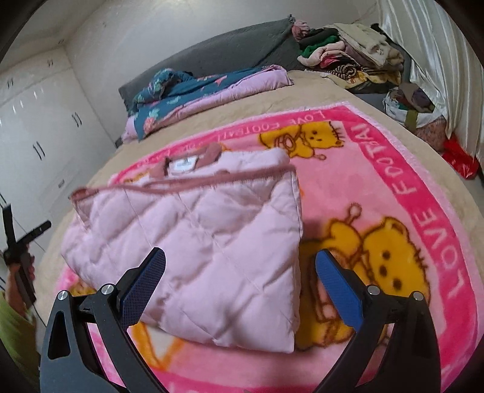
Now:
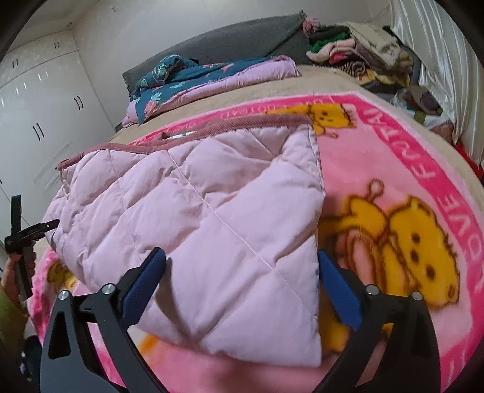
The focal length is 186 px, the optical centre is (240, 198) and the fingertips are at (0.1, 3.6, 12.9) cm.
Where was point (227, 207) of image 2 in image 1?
[231, 246]
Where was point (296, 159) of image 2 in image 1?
[281, 207]
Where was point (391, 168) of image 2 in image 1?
[373, 188]
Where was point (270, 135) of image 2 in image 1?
[261, 187]
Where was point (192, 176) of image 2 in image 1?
[202, 221]
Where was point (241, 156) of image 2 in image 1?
[239, 205]
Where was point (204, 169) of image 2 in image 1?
[211, 216]
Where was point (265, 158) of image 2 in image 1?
[258, 204]
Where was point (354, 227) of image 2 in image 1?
[332, 249]
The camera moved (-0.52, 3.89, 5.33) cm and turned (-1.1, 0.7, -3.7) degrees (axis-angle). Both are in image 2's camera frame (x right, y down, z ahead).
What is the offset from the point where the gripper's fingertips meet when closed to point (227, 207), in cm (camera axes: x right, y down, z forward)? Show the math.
In image 1: (231, 246)
Lens distortion: too large to triangulate
Depth by eye: about 12.9 cm
Right of the camera = (x - centre x) * depth / focal length = (227 - 240) * 12.9 / 186 = -0.9 cm
Down from the camera = (y - centre y) * depth / focal length = (207 - 198) * 12.9 / 186 = 0.6 cm
Offset = (right, down, depth) - fingertips = (-0.9, 0.6, 12.9) - (0.1, 3.6, 12.9) = (-1.0, -3.0, 0.0) cm
Between the fingers? no
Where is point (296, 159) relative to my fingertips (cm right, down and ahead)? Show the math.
In image 1: (281, 207)
Lens distortion: small
Corrected for the turn = (281, 207) rotated by (1.1, -0.7, 3.7) degrees = (278, 206)
Parallax in y = 206 - 159 = 47 px
Pixels from centre = 206 - 198 = 8 px
Depth = (focal length * move down - pixels from centre * move ahead) / parallax = (186 * 3.89 - 8 * 5.33) / 47 = (723.54 - 42.64) / 47 = 680.9 / 47 = 14.5 cm
Right of the camera: about 4.6 cm
Down from the camera: about -3.2 cm
Offset = (right, down, depth) - fingertips = (4.6, -3.2, 14.5) - (0.1, 3.6, 12.9) = (4.5, -6.8, 1.6) cm
Between the fingers? no
